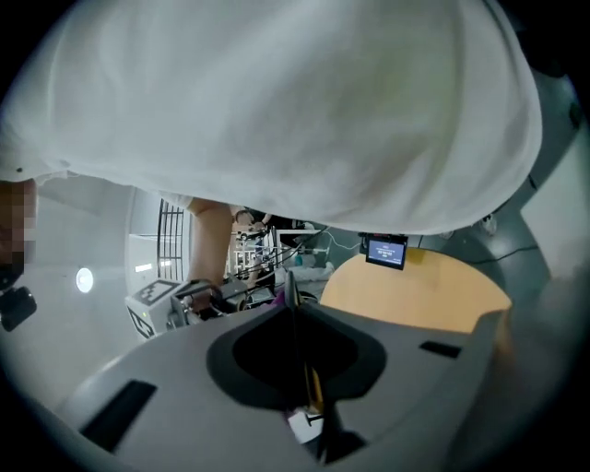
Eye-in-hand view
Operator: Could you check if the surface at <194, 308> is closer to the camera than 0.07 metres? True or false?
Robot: false
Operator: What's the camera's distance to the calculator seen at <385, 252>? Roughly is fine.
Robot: It's 0.35 metres away.
